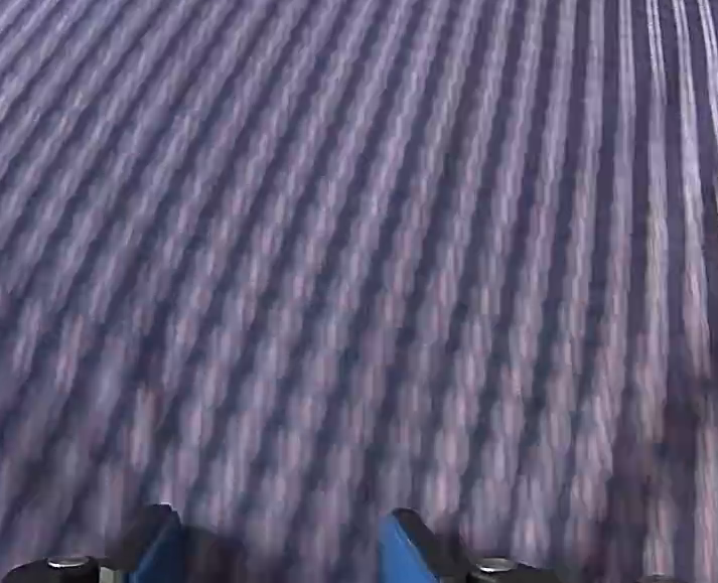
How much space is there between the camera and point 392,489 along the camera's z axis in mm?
133

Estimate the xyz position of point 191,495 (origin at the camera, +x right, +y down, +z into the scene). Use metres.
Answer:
(-0.030, 0.036, 0.127)

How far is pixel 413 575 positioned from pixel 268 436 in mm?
44

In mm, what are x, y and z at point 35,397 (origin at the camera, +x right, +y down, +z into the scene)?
(-61, 19, 131)

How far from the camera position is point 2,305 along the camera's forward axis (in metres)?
0.137

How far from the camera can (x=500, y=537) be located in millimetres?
133

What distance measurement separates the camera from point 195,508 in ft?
0.414

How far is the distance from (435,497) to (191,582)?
0.156ft

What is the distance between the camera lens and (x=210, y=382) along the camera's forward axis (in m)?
0.139

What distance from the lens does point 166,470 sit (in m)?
0.129

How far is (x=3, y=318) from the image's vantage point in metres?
0.136

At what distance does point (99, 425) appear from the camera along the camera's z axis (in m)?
0.132

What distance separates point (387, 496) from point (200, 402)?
0.039m

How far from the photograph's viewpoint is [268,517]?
0.411 feet

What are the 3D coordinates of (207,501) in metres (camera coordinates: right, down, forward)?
(-0.027, 0.037, 0.127)
